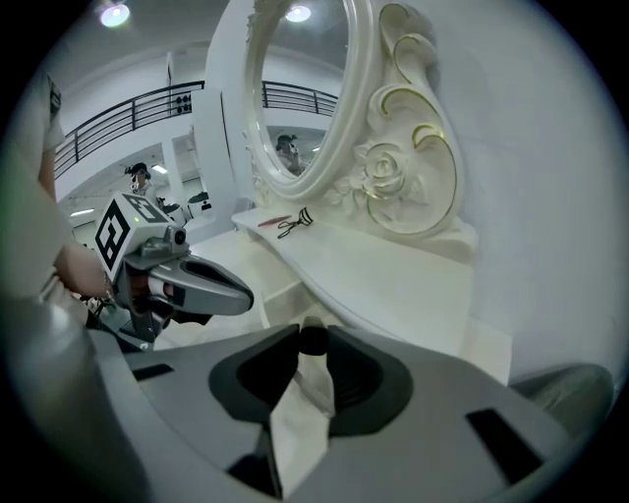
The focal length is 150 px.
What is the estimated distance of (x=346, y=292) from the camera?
0.130 m

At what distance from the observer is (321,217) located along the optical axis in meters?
0.312

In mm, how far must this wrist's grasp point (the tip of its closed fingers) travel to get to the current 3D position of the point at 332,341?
25

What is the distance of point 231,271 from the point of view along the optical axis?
14.23 inches

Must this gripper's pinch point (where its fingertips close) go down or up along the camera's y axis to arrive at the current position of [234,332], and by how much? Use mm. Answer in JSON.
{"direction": "down", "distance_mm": 75}

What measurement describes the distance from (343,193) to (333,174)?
0.037m

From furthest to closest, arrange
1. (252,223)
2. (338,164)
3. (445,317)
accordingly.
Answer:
(252,223) → (338,164) → (445,317)

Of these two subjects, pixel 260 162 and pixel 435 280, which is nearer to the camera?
pixel 435 280

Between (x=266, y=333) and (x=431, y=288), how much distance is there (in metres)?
0.145

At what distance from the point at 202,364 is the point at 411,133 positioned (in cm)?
24.8

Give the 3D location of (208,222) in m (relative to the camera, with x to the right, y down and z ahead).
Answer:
(-0.938, -0.255, 1.118)

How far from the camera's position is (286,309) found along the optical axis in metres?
0.178

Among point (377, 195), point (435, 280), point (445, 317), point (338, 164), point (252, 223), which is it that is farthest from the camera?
point (252, 223)

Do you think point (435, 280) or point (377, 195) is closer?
point (435, 280)

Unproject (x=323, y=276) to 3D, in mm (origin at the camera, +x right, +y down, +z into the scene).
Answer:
(8, 26, 155)

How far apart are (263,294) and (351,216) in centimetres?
21.7

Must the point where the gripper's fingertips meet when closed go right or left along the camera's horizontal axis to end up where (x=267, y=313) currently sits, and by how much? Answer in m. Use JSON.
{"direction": "left", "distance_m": 0.049}

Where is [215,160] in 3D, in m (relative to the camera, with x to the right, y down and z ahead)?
(-0.812, -0.737, 0.951)

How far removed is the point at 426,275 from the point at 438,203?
79mm

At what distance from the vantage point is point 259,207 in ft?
1.961

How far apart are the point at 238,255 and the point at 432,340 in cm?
48.8

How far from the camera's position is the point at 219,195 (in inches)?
41.85

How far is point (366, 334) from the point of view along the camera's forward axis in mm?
86

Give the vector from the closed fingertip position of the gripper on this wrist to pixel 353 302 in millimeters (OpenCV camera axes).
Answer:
(38, -10, 13)

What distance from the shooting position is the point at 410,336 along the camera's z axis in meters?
0.083

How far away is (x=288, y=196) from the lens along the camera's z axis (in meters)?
0.363

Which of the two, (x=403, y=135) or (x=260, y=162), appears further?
(x=260, y=162)
